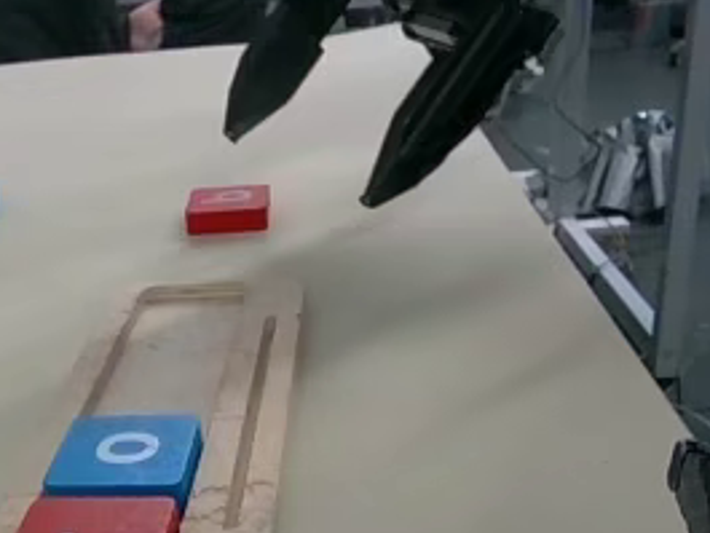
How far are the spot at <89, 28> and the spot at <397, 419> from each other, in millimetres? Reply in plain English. 879mm or so.
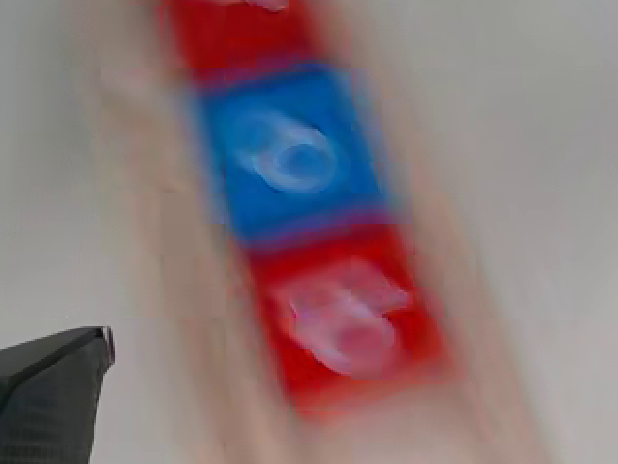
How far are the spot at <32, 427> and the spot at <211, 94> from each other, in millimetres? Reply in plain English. 101mm or so.
